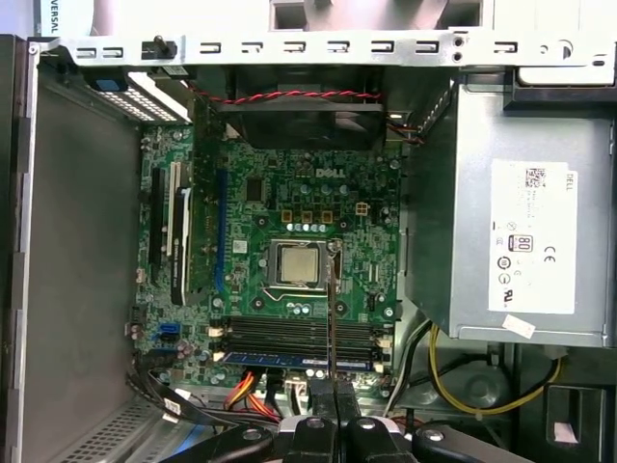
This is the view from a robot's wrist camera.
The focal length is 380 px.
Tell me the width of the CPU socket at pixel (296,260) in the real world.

around 5 centimeters

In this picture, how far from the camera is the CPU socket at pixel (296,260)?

around 34 centimeters

